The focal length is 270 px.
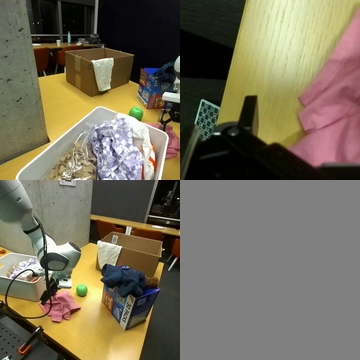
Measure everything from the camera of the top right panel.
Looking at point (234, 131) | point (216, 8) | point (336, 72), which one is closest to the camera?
point (234, 131)

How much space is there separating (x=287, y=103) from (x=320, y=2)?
0.10 m

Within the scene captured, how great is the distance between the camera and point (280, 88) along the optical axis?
257 millimetres

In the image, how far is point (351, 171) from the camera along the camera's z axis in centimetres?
9.3

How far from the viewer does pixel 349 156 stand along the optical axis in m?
0.22

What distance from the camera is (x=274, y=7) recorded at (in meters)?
0.26

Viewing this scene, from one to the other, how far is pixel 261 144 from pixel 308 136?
0.491ft

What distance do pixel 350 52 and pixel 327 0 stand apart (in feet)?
0.18

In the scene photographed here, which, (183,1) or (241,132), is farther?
(183,1)

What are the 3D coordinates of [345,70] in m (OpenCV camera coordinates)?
(0.069, -0.018, 0.239)

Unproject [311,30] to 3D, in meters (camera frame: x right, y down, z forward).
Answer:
(0.039, -0.057, 0.250)

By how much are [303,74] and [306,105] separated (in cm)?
3.0

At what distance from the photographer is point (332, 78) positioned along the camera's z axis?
24.4 cm

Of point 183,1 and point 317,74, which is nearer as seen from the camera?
point 317,74

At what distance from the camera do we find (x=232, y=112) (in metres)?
0.27

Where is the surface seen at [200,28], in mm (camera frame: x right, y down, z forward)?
(-281, -251, 1097)

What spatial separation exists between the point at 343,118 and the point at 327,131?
0.02 m

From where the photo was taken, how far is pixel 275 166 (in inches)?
3.44

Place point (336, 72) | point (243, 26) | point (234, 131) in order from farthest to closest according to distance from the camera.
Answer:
point (243, 26), point (336, 72), point (234, 131)

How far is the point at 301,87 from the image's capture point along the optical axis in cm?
25.3

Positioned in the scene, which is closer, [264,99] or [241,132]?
[241,132]

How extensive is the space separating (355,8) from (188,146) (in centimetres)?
19.9

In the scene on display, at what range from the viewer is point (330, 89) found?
24.1cm
